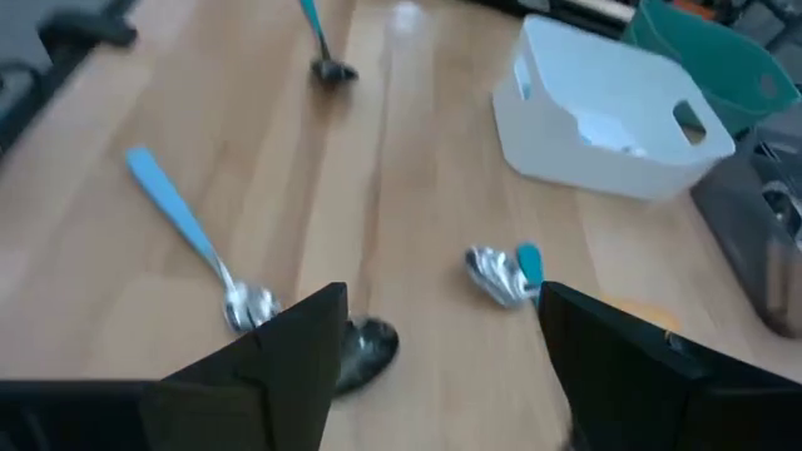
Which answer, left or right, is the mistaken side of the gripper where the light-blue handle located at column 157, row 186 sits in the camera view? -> Right.
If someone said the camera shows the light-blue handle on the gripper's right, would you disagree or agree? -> Disagree.
